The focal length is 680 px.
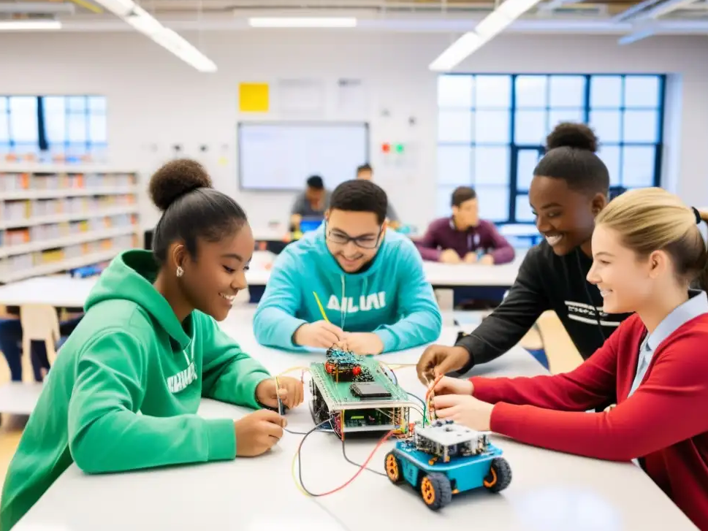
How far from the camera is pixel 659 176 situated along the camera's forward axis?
29.8ft

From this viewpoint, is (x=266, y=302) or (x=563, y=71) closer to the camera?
(x=266, y=302)

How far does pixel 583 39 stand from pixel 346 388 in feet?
27.3

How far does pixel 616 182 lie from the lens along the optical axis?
8.94 m

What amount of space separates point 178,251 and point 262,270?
104 inches

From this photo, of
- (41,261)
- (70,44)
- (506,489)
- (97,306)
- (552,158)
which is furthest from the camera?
(70,44)

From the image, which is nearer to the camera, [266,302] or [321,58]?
[266,302]

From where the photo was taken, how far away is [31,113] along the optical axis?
891cm

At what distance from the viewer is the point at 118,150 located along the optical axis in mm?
8670

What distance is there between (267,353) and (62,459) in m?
0.88

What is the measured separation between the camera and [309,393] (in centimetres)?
167

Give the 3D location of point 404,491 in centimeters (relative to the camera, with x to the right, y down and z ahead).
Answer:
(8, 38, 114)

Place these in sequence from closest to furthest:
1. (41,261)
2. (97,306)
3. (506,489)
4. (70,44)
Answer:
(506,489), (97,306), (41,261), (70,44)

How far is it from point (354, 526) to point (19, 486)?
71 centimetres

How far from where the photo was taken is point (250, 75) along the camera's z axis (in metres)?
8.57

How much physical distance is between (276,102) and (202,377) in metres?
7.30

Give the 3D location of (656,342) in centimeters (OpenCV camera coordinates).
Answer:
(58, 15, 130)

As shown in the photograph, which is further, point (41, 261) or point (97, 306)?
point (41, 261)

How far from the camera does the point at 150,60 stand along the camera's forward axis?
8553 millimetres

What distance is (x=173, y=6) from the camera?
7602mm

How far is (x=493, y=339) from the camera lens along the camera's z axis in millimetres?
1997

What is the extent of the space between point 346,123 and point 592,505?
7.80m

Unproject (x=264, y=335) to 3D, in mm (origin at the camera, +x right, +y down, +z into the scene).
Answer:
(-284, 223, 2167)
